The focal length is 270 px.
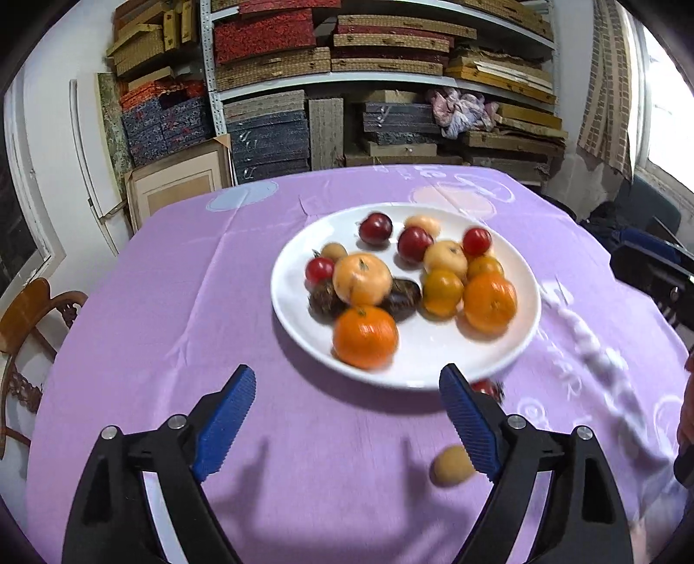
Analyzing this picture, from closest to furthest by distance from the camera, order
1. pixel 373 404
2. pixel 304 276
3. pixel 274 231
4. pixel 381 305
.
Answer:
pixel 373 404 → pixel 381 305 → pixel 304 276 → pixel 274 231

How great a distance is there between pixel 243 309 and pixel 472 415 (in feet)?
0.78

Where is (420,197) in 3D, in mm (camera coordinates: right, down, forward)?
(129, -177, 447)

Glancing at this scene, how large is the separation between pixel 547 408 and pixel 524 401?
0.080 feet

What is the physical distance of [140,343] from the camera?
0.748 ft

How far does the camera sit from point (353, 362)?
17.4cm

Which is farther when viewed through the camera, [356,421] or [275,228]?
[275,228]

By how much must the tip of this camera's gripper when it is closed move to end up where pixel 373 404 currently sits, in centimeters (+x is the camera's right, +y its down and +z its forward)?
(1.8, 4.5, 5.2)

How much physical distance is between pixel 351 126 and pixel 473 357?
137.9 cm

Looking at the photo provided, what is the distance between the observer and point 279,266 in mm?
250

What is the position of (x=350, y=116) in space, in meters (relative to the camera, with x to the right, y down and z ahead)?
(0.007, -0.930, 1.170)

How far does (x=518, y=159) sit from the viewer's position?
44.51 inches

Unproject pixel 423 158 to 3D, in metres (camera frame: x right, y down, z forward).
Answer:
(0.377, -0.698, 1.197)

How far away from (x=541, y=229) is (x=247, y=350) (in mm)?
478

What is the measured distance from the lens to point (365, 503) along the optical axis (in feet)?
0.42

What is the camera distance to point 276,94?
95.4 centimetres

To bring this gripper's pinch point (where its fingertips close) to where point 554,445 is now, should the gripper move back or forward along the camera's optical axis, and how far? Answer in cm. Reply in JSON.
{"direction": "back", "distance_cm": 7.5}

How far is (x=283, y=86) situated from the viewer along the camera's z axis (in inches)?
35.84

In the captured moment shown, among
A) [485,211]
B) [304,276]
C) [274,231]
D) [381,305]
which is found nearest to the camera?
[381,305]

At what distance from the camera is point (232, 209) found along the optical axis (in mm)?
459

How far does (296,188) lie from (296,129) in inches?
32.50

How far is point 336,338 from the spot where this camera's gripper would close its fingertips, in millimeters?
49

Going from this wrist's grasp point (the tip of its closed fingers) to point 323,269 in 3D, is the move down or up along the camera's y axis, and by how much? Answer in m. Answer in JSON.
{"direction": "up", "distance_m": 0.059}

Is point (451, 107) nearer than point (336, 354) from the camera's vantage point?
No

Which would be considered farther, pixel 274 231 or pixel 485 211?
pixel 485 211

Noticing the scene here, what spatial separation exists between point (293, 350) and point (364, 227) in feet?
0.51

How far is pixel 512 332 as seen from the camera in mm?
194
